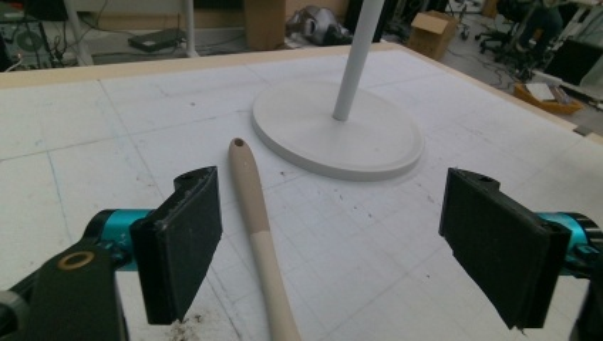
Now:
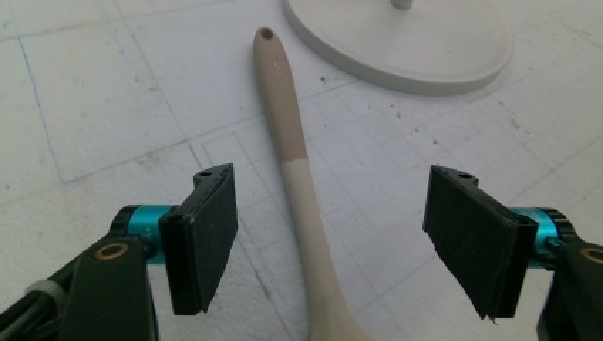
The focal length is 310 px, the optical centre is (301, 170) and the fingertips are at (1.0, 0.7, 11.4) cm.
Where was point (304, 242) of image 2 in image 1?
[268, 294]
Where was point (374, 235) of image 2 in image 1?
[323, 287]
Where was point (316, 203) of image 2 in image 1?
[277, 264]
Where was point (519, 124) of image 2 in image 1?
[434, 199]
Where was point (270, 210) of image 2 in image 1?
[242, 272]
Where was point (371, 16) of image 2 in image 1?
[318, 126]
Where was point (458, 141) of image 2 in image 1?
[388, 214]
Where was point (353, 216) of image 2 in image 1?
[307, 273]
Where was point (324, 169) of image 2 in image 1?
[284, 239]
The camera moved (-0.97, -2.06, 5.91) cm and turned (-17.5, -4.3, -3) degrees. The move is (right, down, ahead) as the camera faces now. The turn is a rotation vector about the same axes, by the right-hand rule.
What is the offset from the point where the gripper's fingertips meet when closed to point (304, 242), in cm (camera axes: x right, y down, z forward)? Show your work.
Match in image 1: (268, 294)
Lens distortion: small
With the camera's turn undone = (268, 294) rotated by (17.5, 4.3, 3) degrees = (289, 192)
Disparity in y = 192 - 242 = -50 px
Pixels from centre = 192 - 170 = 22 px
Depth = (focal length × move down - pixels from centre × move ahead) / disparity = (310 × (-2.06) - 22 × 5.91) / (-50) = (-638.6 - 130.02) / (-50) = -768.62 / (-50) = 15.4 cm
Right of the camera = (x - centre x) × depth / focal length = (304 - 301) × 15.4 / 310 = 0.1 cm
Down from the camera = (y - centre y) × depth / focal length = (242 - 170) × 15.4 / 310 = 3.6 cm
From the fingertips = (right, down, depth) - fingertips = (0.1, 3.6, 15.4) - (1.0, 0.7, 11.4) = (-0.9, 2.9, 4.0) cm
If I closed now, would that point be between the fingertips? no
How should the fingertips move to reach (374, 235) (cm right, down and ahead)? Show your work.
Match in image 1: (323, 287)
Lens distortion: small
With the camera's turn undone = (323, 287) rotated by (17.5, 4.3, 3) degrees = (341, 189)
Disparity in y = 189 - 235 = -46 px
Pixels from centre = 189 - 170 = 19 px
Depth = (focal length × move down - pixels from centre × move ahead) / disparity = (310 × (-2.06) - 19 × 5.91) / (-46) = (-638.6 - 112.29) / (-46) = -750.89 / (-46) = 16.3 cm
Right of the camera = (x - centre x) × depth / focal length = (374 - 301) × 16.3 / 310 = 3.8 cm
Down from the camera = (y - centre y) × depth / focal length = (235 - 170) × 16.3 / 310 = 3.4 cm
From the fingertips = (right, down, depth) - fingertips = (3.8, 3.4, 16.3) - (1.0, 0.7, 11.4) = (2.8, 2.7, 4.9) cm
If I closed now, would that point be between the fingertips? no
